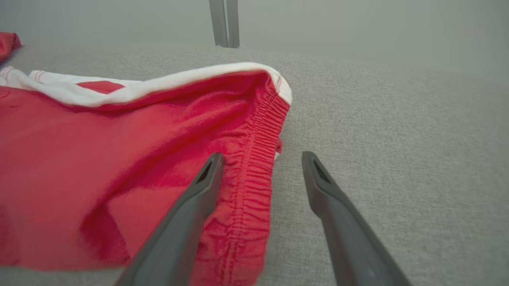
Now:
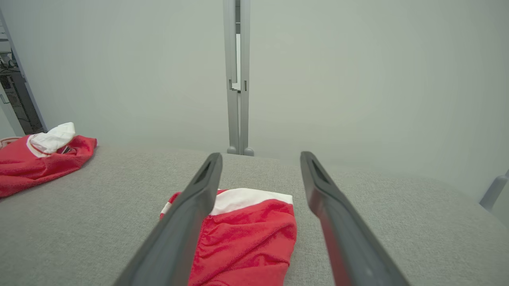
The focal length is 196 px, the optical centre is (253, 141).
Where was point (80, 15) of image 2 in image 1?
out of view
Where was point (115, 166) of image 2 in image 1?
[35, 67]
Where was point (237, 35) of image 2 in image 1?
out of view
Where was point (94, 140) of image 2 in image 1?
[13, 34]
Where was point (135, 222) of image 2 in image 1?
hidden
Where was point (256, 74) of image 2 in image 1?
out of view
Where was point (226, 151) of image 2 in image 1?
[213, 53]
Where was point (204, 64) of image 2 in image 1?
out of view
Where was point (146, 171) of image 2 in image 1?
[79, 70]
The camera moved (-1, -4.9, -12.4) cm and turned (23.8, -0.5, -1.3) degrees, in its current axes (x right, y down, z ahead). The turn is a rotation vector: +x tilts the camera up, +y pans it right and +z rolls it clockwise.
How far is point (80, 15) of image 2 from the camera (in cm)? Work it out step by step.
In image 1: out of view, so can't triangulate
Depth by eye ~ 68.7 cm
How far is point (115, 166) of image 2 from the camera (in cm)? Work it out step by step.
In image 1: (35, 67)
Lens distortion: too large to triangulate
Depth by eye ~ 40.0 cm
